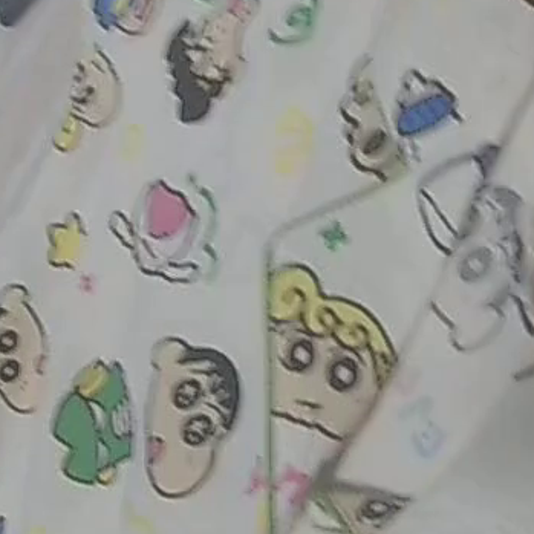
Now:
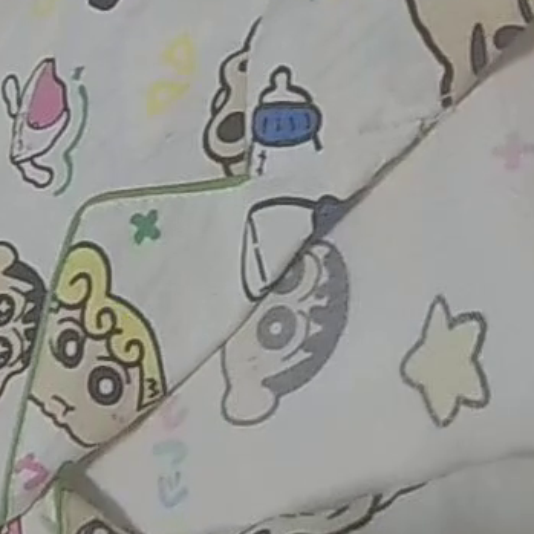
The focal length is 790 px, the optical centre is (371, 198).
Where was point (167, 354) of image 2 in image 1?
[388, 326]
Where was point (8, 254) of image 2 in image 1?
[177, 346]
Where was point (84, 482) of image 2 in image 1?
[337, 482]
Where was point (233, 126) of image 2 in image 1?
[375, 140]
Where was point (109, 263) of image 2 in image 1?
[314, 273]
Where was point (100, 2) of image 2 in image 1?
[192, 116]
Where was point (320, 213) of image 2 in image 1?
[483, 161]
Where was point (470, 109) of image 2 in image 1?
out of view
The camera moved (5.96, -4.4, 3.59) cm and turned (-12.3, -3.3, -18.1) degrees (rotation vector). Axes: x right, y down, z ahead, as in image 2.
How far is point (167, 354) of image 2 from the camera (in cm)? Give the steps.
In image 1: (388, 326)
Lens distortion: small
Corrected for the turn = (388, 326) rotated by (12.3, 3.3, 18.1) degrees = (419, 164)
Shift in x = 419 − 167 = 252 px
Pixels from centre = 419 − 371 = 48 px
Depth = (focal length × move right − pixels from centre × move ahead) / shift = (790 × 5.96 − 48 × 3.59) / 252 = (4708.4 − 172.32) / 252 = 4536.08 / 252 = 18.0 cm
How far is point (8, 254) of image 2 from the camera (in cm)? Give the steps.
In image 1: (177, 346)
Lens distortion: too large to triangulate
Depth ≈ 23.9 cm
